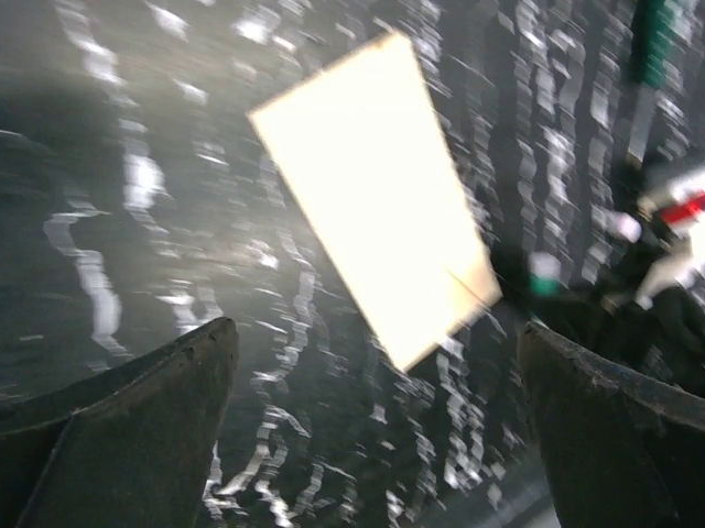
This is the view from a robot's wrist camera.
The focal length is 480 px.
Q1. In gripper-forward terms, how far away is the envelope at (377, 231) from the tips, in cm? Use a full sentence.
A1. In the pointing direction, the distance still to close between the jaws and the envelope at (377, 231) is 14.9 cm.

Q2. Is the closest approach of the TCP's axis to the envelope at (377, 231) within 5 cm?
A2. no

